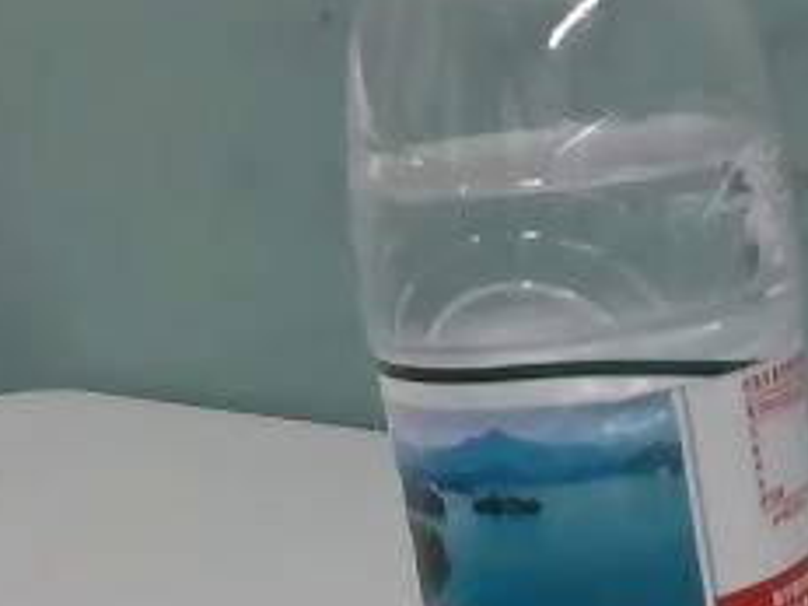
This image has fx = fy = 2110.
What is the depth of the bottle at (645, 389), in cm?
29.7
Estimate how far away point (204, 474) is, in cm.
80.5
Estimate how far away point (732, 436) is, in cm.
29.1
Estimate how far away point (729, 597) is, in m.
0.295
